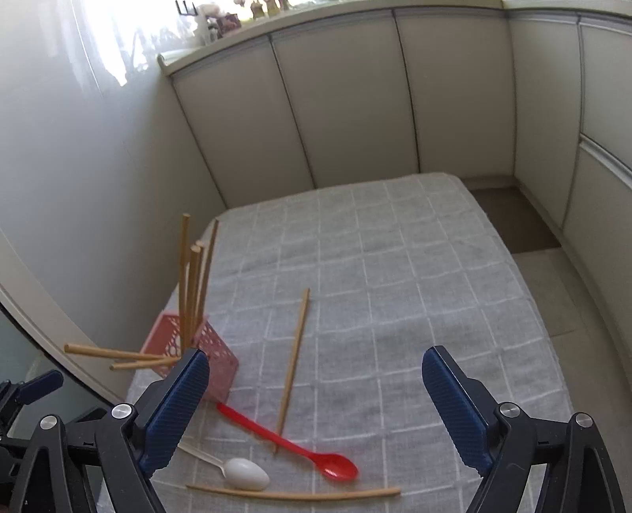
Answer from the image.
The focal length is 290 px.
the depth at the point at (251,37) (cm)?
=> around 68.3 centimetres
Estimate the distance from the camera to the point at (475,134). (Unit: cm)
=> around 83.1 centimetres
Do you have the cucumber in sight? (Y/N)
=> N
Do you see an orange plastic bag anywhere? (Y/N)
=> N
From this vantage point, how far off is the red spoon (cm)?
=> around 25.6 centimetres
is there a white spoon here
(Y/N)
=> Y
